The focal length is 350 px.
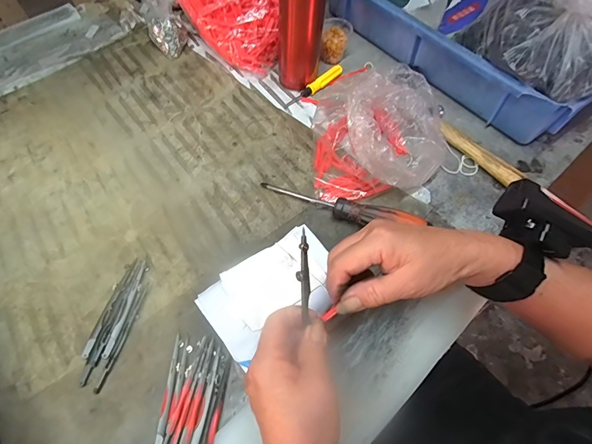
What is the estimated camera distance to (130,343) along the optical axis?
34.7 cm

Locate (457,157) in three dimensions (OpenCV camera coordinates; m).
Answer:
(0.209, -0.084, 0.472)

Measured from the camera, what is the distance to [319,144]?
477 mm

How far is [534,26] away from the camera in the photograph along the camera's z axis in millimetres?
432

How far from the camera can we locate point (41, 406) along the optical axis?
1.039ft

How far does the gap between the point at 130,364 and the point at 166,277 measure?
0.092m

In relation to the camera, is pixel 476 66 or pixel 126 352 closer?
pixel 126 352

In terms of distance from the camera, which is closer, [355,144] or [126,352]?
[126,352]

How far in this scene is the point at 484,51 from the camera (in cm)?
46.5

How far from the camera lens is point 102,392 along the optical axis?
1.066 feet

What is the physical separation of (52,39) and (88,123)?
0.219 m

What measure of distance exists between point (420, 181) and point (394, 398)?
0.243 meters

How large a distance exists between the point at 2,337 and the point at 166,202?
21.3 cm

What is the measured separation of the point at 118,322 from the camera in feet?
1.158

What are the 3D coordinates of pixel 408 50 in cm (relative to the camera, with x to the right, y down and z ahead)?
(16.8, -25.9, 54.3)

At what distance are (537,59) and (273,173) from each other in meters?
0.331

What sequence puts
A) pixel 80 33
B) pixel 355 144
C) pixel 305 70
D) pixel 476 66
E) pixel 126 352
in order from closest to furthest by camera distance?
1. pixel 126 352
2. pixel 355 144
3. pixel 476 66
4. pixel 305 70
5. pixel 80 33

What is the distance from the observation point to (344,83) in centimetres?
43.5

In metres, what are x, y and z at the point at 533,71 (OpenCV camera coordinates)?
(0.270, -0.172, 0.417)

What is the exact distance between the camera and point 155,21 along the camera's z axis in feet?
1.808

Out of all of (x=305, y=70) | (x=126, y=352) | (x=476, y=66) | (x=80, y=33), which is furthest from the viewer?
(x=80, y=33)

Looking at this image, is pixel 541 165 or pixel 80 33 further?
pixel 80 33

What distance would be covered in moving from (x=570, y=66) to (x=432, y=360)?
35.7cm
